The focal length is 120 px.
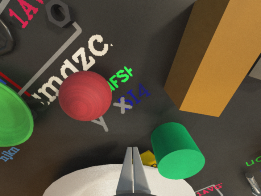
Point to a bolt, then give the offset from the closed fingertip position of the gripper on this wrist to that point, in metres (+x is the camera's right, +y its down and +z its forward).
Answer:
[253,184], offset (0.196, 0.085, 0.066)

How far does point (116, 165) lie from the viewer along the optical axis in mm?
155

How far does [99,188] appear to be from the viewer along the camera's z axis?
0.200 meters

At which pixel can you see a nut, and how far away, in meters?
(53,16), 0.091 meters

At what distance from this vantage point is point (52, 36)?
0.102m

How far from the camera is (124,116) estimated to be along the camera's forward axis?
0.466ft

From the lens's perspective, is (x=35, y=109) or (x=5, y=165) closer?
(x=35, y=109)

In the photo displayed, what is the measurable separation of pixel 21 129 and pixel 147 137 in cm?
14.8

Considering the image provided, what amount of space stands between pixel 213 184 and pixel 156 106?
0.652 feet

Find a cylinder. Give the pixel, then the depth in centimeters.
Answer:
[175, 151], 11.3 centimeters

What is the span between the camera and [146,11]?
3.81 inches

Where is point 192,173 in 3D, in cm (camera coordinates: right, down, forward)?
(6.6, 8.0, 12.9)

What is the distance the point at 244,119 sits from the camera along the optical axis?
0.491 feet

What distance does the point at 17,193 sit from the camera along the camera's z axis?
0.206 meters

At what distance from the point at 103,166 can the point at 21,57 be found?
0.146 metres

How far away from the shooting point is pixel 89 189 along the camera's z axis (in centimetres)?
20.0

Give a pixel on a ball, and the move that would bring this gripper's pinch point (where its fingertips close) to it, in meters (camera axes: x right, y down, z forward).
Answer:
(85, 96), offset (-0.034, -0.056, -0.045)

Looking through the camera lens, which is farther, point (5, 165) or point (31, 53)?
point (5, 165)

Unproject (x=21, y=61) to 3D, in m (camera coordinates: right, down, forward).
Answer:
(-0.101, -0.033, 0.111)

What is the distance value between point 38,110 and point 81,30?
99mm

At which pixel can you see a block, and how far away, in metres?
[214, 55], 0.073 metres

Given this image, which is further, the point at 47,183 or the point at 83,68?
the point at 47,183
